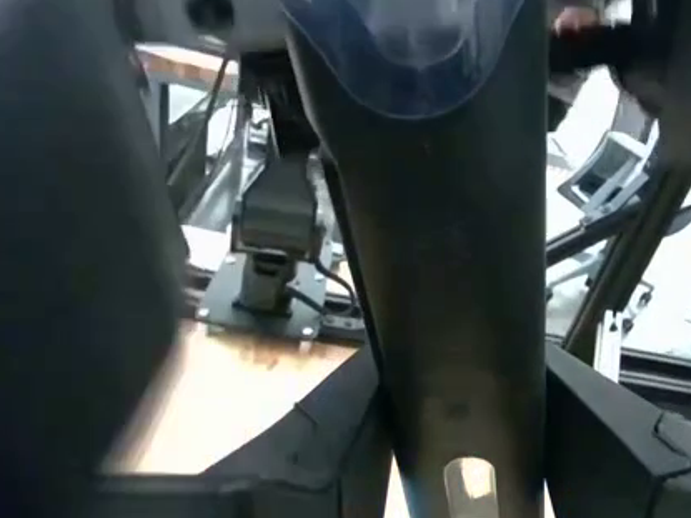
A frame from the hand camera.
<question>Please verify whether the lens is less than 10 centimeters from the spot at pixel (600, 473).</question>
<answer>yes</answer>
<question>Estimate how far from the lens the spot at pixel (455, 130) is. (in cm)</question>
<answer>6.0</answer>
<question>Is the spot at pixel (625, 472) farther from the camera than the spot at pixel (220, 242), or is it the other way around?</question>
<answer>spot at pixel (220, 242)</answer>
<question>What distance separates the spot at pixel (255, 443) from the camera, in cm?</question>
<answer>6.5</answer>
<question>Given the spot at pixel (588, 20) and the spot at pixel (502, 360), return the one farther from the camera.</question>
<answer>spot at pixel (588, 20)</answer>
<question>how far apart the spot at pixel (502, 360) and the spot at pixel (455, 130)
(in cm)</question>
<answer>3.3</answer>
